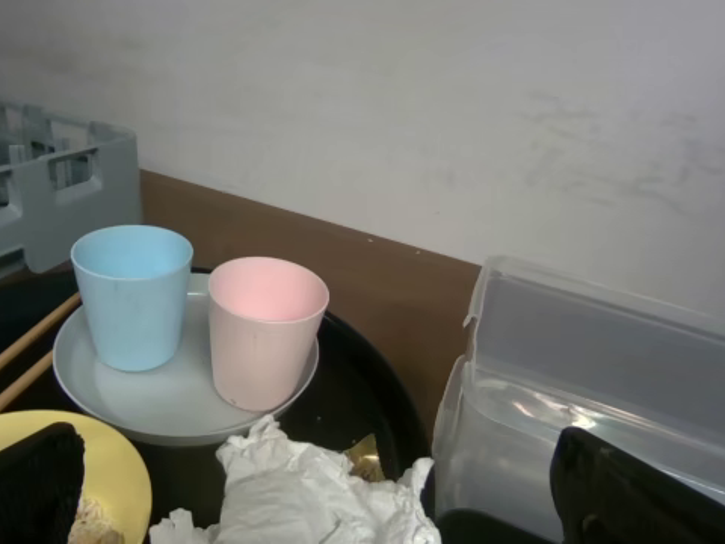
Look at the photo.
[request] Splitting the image down the middle and listing items per half, on which half's list, left or right, does the blue cup appear?
[reply] left
[request] Which vertical line of a 3x3 composition grid lies farther from the blue cup: left or right?
[reply] right
